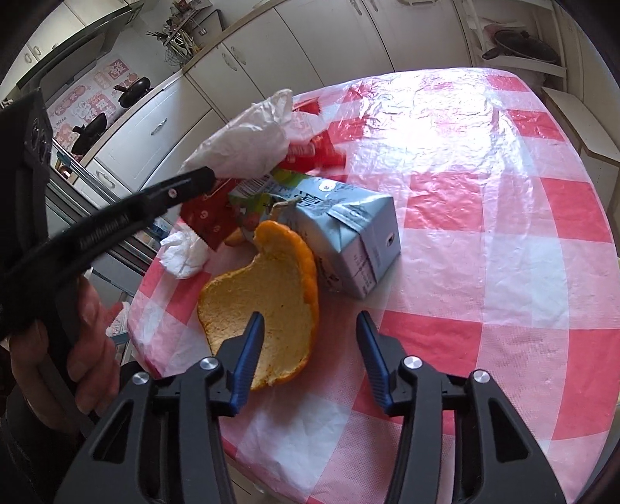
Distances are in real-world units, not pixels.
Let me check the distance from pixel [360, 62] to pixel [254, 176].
approx. 1065 mm
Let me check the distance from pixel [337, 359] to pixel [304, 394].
approx. 27 mm
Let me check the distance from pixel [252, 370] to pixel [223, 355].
approx. 14 mm
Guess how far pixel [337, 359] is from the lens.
approx. 121 mm
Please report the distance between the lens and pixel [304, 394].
approx. 117 mm
